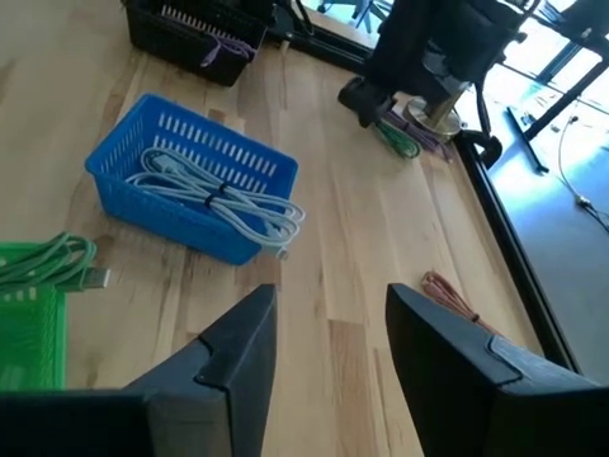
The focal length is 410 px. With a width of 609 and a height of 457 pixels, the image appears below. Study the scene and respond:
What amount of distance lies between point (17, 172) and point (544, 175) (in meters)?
3.375

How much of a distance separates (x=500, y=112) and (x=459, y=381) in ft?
12.747

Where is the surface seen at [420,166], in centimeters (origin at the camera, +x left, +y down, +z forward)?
(-17.1, -9.1, 60.9)

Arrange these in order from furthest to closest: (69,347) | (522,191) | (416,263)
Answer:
(522,191) → (416,263) → (69,347)

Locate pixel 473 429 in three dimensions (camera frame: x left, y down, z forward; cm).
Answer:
(-2.6, 3.1, 6.4)

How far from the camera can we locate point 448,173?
2.067 ft

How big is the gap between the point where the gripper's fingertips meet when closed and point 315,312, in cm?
27.1

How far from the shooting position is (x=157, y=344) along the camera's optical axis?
298mm

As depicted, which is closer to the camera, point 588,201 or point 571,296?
point 571,296

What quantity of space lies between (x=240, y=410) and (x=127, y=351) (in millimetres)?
255

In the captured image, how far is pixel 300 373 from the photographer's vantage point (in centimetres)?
33.2

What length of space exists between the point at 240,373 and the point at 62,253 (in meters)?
0.205

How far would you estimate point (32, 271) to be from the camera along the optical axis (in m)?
0.226

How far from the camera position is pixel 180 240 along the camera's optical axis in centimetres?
35.0

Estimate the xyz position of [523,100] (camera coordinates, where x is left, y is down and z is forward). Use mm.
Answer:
(-1912, -1114, 3599)

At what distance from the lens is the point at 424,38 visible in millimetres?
449

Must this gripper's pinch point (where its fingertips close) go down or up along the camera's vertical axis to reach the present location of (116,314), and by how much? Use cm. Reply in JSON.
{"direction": "down", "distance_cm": 4.4}

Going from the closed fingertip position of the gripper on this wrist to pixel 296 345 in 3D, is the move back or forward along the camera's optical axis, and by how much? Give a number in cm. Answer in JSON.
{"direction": "forward", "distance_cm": 23.6}

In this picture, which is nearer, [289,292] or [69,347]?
[69,347]

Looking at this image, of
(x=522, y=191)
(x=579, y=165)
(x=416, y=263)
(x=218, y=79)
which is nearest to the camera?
(x=416, y=263)

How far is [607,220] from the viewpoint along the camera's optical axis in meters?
2.953

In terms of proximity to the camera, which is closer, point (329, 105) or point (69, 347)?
point (69, 347)

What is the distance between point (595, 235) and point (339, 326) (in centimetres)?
309.1

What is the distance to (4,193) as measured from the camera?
31.8 cm

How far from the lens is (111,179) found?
299 mm

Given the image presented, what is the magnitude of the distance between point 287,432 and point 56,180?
27.8 centimetres

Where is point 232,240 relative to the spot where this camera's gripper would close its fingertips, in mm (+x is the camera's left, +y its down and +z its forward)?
(67, -9, 224)
